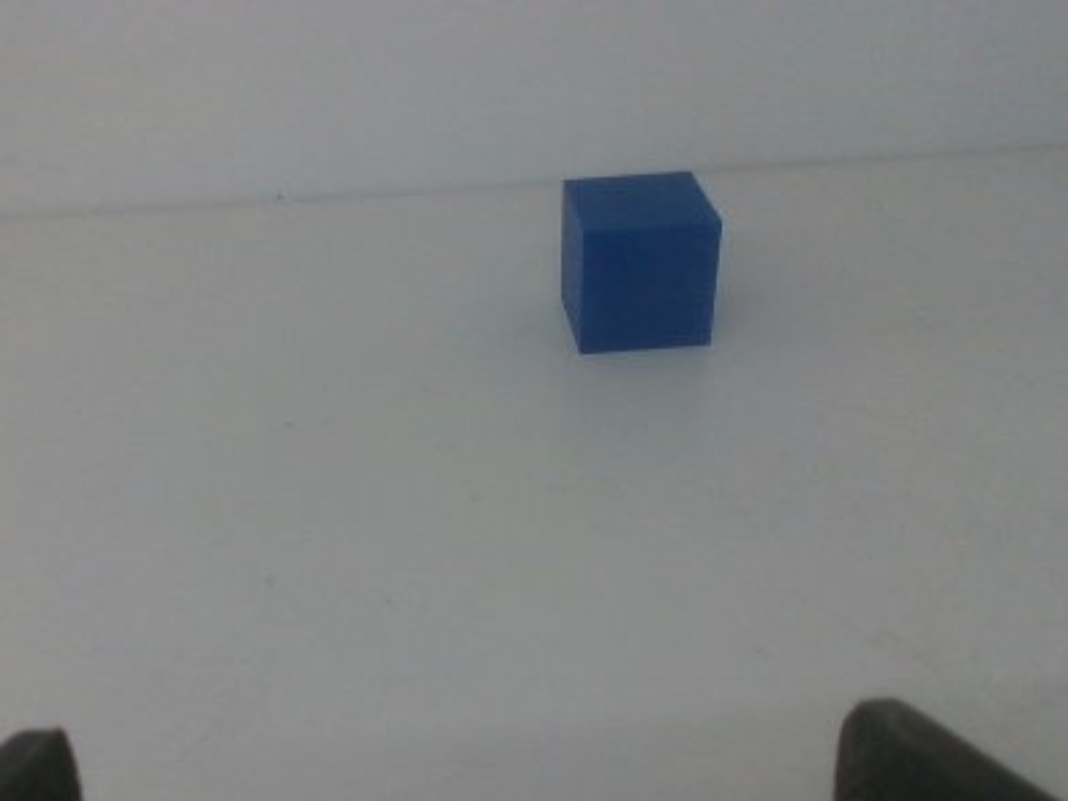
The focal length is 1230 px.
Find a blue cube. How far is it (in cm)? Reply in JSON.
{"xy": [641, 265], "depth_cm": 44.4}
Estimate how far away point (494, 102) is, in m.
0.589
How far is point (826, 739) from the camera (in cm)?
30.8
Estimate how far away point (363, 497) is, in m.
0.404
